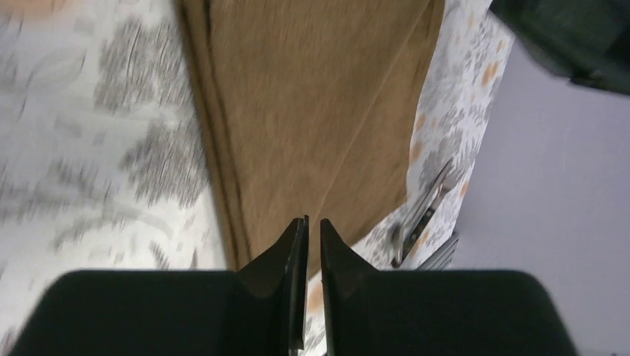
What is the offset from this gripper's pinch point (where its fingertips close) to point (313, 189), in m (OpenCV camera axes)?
(0.000, -0.013, 0.083)

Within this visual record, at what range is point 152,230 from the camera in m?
0.162

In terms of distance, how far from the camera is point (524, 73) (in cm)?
62.4

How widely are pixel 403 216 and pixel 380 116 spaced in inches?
7.53

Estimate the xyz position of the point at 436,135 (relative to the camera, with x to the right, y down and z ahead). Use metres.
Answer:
(0.163, -0.063, 0.433)

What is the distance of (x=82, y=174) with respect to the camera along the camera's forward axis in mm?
130

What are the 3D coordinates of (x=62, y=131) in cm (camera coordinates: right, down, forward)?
(-9.7, -1.9, 12.0)

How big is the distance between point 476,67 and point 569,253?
0.462 m

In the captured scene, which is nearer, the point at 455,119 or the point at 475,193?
the point at 455,119

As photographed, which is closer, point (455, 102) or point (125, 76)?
point (125, 76)

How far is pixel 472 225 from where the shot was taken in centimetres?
76.7

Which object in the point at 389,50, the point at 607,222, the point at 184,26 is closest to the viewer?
the point at 184,26

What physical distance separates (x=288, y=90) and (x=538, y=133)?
642 mm

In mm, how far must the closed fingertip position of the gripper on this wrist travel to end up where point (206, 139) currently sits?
70

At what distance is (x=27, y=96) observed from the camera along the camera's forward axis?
10.9 cm

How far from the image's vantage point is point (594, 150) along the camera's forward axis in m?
0.585

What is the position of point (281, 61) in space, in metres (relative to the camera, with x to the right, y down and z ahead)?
(-0.020, -0.067, 0.179)

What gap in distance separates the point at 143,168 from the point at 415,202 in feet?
1.260

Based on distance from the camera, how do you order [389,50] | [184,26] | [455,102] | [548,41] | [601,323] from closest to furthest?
[184,26] < [548,41] < [389,50] < [455,102] < [601,323]

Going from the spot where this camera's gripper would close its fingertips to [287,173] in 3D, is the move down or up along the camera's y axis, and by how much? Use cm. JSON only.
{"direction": "up", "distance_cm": 2.4}

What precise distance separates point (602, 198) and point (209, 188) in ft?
2.390

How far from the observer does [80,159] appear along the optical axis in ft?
0.417

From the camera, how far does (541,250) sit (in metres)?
0.682

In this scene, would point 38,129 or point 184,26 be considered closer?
point 38,129

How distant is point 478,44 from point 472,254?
530 mm

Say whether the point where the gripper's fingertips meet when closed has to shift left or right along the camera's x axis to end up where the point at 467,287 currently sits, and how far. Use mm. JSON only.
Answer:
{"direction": "right", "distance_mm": 18}

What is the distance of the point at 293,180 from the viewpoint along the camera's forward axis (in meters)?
0.218
